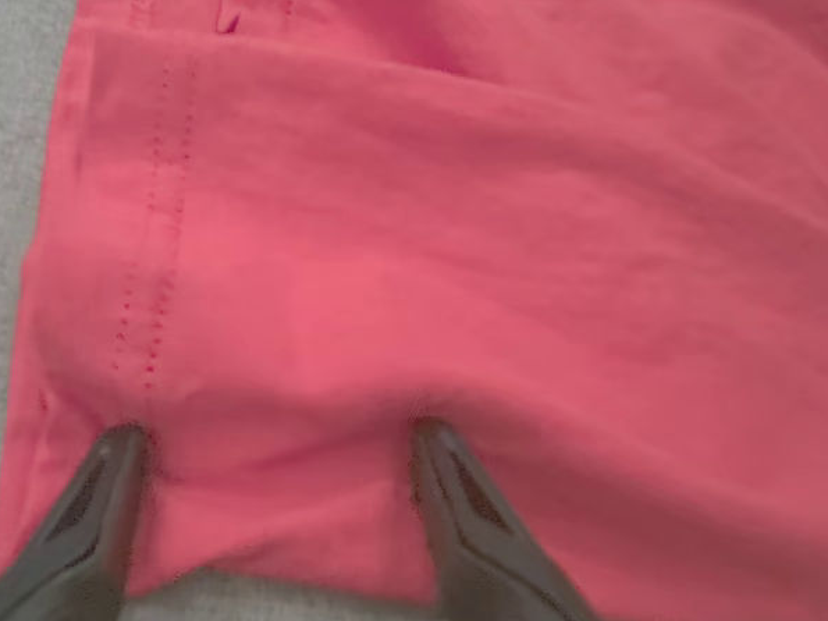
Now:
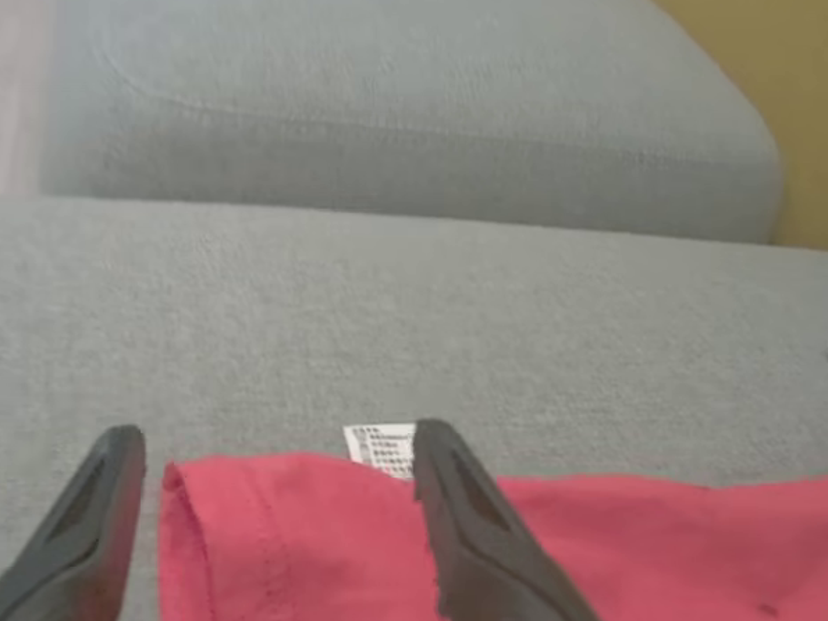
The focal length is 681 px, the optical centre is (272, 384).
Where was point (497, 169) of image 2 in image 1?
out of view
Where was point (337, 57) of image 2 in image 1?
out of view
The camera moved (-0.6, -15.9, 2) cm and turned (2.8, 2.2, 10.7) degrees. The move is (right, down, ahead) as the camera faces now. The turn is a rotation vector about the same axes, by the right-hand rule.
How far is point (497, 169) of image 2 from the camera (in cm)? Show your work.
Same point in image 1: out of view, so can't triangulate
Estimated depth ~ 44.6 cm
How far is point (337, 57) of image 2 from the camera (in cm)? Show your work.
Same point in image 1: out of view, so can't triangulate
Estimated depth ~ 42.7 cm
